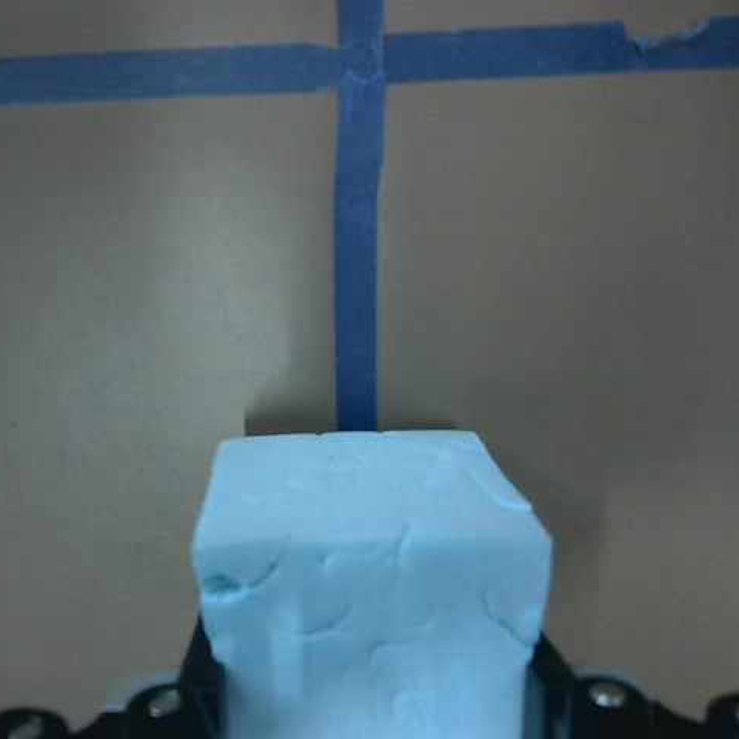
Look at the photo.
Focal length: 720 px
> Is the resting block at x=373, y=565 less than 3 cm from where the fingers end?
No.
